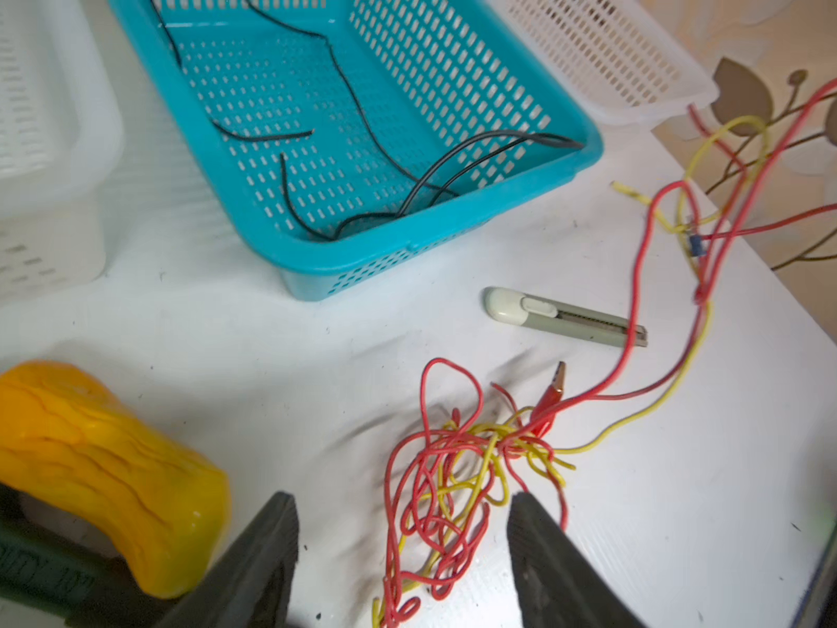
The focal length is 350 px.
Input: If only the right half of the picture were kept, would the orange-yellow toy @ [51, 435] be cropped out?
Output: Yes
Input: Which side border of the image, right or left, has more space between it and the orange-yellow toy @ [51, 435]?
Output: Right
